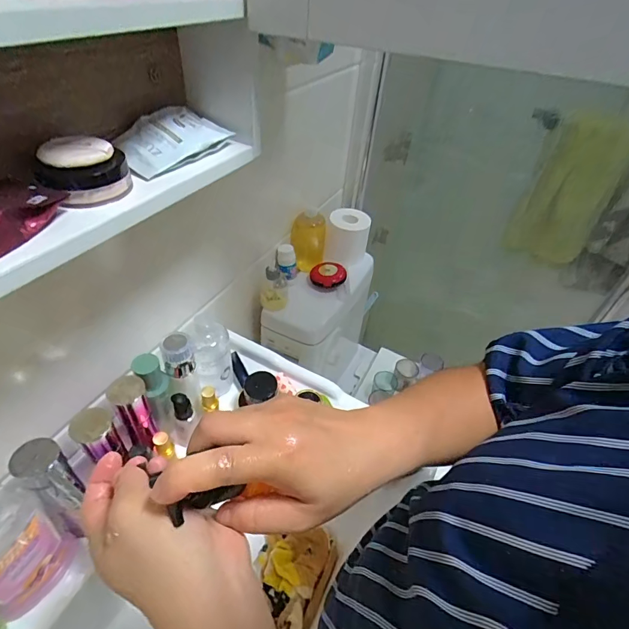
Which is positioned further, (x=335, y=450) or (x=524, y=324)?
(x=524, y=324)

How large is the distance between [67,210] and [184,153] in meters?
0.129

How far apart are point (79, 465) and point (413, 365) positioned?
80.1 cm

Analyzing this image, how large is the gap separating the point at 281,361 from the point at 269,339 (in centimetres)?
17.7

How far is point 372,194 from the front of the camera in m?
1.366

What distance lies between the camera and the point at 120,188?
13.64 inches

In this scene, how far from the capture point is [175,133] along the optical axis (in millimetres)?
402

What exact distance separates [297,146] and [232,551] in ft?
3.043

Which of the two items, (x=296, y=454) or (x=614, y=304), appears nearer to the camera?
(x=296, y=454)

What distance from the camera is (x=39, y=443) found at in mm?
413

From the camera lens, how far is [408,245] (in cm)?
185.0

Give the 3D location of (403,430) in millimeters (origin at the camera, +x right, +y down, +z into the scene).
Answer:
(62, 81, 271)

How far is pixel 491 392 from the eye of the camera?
13.37 inches

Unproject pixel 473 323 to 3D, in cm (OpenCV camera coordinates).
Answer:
(55.5, 3.0, 135.5)

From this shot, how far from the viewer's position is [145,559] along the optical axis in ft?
0.626

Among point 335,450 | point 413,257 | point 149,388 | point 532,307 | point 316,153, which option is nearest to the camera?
point 335,450

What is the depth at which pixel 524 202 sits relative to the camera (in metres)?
1.018

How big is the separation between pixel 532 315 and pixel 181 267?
1.092 meters

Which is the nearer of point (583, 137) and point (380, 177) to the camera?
point (583, 137)

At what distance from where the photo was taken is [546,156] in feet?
3.133

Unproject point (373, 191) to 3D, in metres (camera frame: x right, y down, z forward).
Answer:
(0.205, -0.426, 1.350)

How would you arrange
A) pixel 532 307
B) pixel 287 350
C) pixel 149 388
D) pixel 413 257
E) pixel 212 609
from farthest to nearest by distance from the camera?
pixel 413 257
pixel 532 307
pixel 287 350
pixel 149 388
pixel 212 609

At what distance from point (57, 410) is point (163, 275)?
0.306 metres
